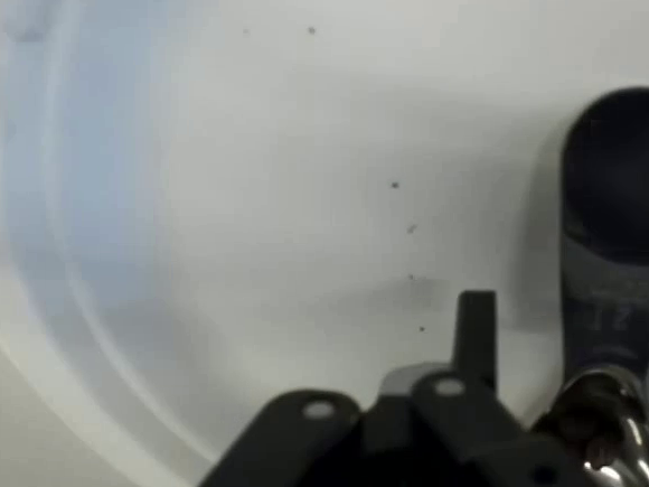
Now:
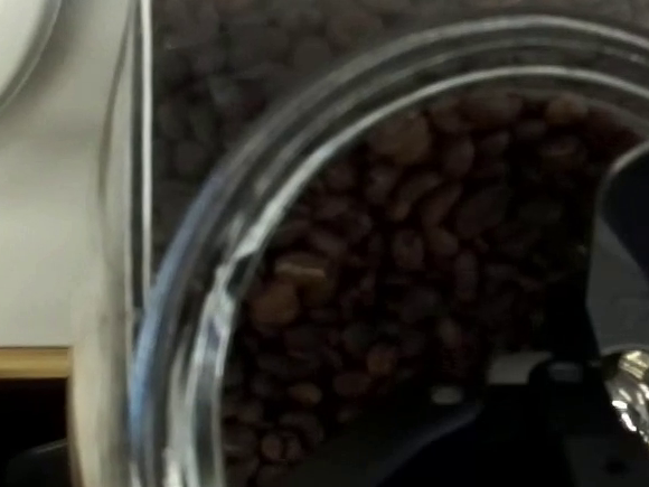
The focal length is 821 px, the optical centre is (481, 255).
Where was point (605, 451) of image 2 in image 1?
on the gripper
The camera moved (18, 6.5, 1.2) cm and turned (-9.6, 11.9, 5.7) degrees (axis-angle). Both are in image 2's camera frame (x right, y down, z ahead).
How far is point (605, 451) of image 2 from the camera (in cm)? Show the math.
Match in image 1: it moves with the camera, so can't triangulate
Depth: about 10.0 cm
